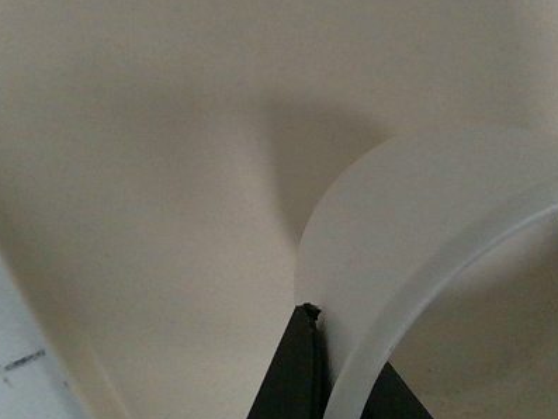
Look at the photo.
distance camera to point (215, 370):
19.2 centimetres
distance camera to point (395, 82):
17.7 centimetres
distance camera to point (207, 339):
19.0 centimetres
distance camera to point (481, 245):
6.9 centimetres
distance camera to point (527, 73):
17.8 centimetres
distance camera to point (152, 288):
18.7 centimetres
